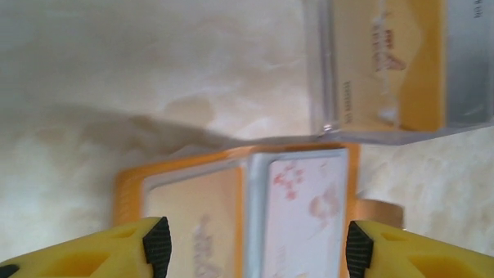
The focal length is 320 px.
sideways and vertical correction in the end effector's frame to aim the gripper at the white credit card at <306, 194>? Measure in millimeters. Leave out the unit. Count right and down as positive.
27, 50
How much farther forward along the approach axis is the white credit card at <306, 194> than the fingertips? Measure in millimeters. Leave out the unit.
79
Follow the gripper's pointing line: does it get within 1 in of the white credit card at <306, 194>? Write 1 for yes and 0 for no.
0
